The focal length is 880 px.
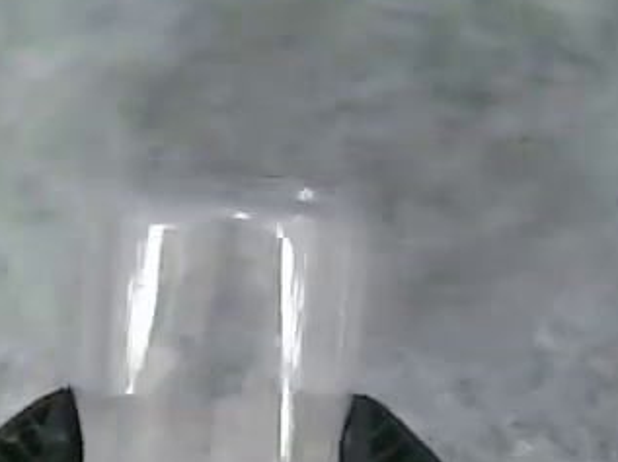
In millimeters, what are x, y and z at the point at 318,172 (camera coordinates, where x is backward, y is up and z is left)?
(-141, 9, -1)

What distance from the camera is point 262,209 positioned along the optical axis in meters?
0.139

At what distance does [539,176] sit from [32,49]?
0.083 metres

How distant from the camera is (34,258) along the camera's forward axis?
145mm

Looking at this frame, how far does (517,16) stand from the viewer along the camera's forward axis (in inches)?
5.43

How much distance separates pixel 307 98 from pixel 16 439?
0.068 m

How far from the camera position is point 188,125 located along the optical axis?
0.463 feet

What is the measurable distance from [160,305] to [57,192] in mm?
27

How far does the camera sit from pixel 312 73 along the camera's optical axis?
0.458ft

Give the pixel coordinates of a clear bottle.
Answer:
[223,287]

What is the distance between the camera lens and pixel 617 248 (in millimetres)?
141

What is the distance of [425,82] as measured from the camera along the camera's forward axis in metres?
0.139

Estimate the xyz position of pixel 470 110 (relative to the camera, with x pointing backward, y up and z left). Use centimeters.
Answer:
(-14.0, 1.8, -2.5)

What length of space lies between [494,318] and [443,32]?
0.045 meters

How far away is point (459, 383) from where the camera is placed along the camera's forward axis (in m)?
0.144
